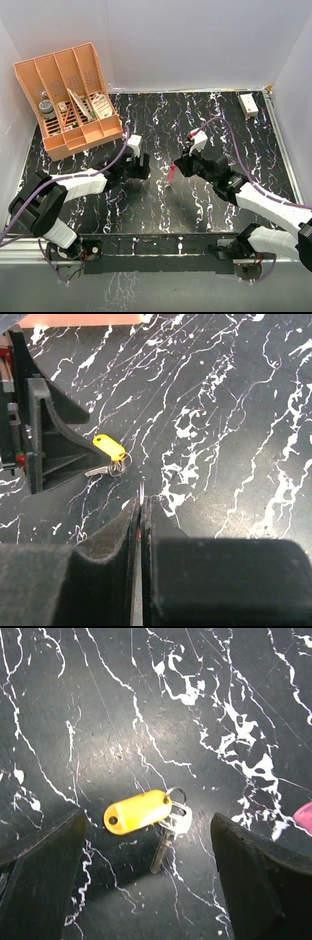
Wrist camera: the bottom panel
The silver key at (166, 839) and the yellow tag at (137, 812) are 3.1 cm apart.
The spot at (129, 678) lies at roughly 18.2 cm from the camera.
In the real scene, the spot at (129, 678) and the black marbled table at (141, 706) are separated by 2.2 cm, point to point.
